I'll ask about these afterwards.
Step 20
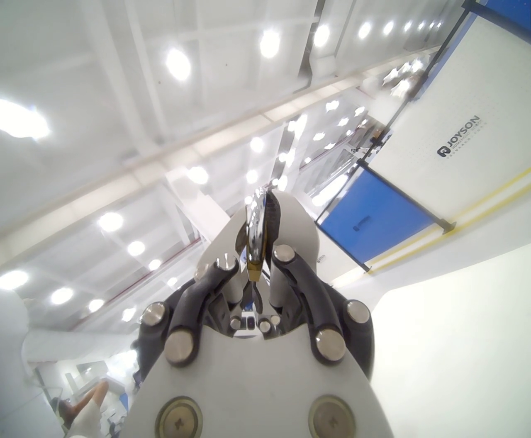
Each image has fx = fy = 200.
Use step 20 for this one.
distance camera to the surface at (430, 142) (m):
1.70
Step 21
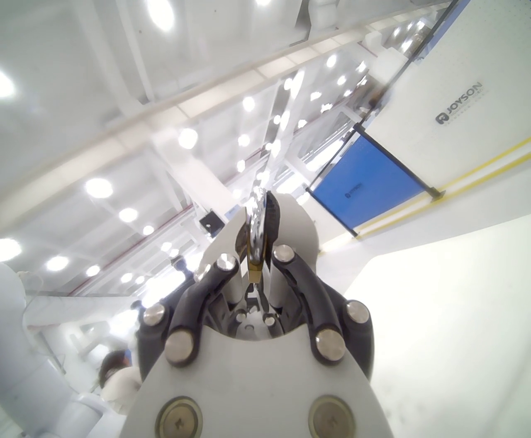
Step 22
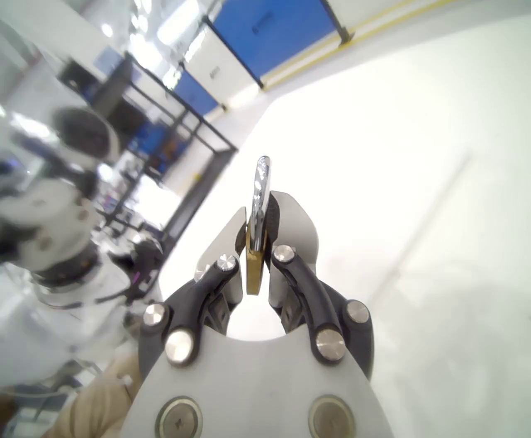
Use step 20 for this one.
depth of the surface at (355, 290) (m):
2.96
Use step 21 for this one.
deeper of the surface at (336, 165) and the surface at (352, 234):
surface at (352, 234)
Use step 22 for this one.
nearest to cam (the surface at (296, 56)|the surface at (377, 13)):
surface at (377, 13)
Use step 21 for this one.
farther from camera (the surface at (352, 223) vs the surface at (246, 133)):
surface at (246, 133)
